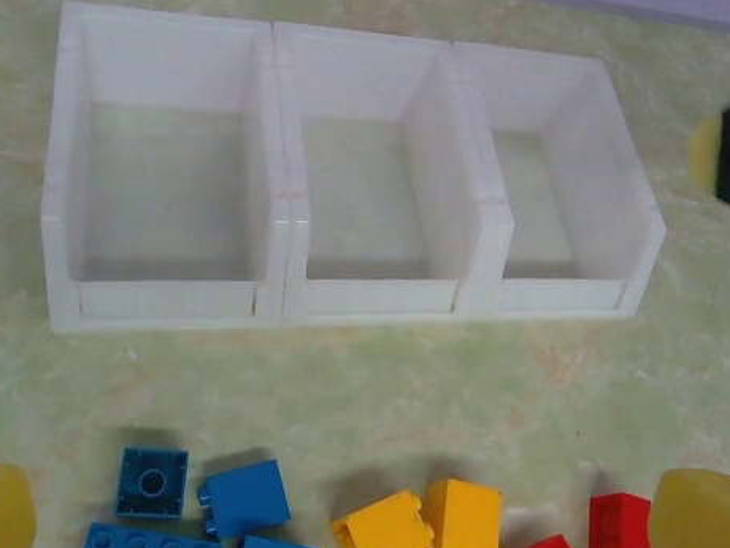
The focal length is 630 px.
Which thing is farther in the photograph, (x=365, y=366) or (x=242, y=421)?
(x=365, y=366)

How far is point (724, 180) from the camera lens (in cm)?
25.6

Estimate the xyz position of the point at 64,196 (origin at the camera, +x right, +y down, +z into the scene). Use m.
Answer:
(-0.146, -0.038, 0.294)

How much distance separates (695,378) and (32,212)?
1.519 feet

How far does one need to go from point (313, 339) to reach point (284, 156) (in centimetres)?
11.4

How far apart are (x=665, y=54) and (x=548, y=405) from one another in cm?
40.3

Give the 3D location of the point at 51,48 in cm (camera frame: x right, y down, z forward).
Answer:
(-21.7, -15.6, 41.7)

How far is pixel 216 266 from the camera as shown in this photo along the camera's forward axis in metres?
0.384

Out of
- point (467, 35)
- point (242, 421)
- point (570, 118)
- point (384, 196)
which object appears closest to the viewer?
point (242, 421)

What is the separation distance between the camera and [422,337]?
408 millimetres

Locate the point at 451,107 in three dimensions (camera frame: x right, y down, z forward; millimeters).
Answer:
(55, -106, 396)

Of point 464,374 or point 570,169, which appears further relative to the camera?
point 570,169

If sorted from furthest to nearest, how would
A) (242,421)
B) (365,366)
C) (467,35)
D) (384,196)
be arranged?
(467,35), (384,196), (365,366), (242,421)

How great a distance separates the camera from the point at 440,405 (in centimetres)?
39.1

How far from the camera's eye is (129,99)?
1.335 ft

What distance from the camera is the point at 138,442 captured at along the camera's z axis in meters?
0.330

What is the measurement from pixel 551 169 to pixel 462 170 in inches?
5.79

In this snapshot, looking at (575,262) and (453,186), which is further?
(575,262)

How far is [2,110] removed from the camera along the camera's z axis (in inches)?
15.22

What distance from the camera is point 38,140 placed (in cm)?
38.6

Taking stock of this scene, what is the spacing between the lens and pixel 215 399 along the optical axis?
35.2 cm

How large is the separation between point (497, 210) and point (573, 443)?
6.37 inches

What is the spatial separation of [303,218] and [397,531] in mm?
168
